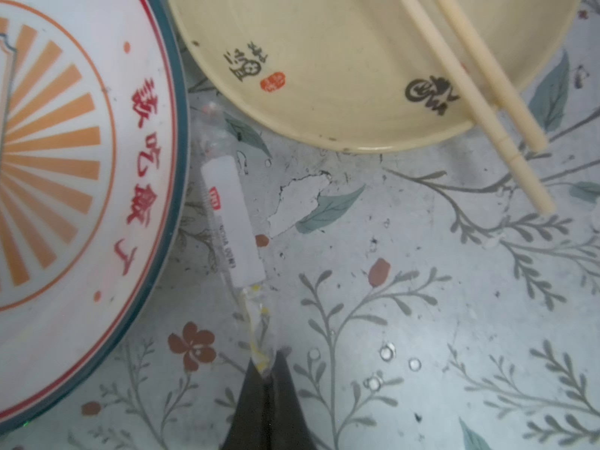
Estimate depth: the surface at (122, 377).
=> approx. 0.097 meters
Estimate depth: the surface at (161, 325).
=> approx. 0.098 meters
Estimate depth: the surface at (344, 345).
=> approx. 0.103 meters
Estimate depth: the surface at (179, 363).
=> approx. 0.099 meters
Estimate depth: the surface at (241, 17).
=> approx. 0.098 meters
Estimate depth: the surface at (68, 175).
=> approx. 0.089 meters
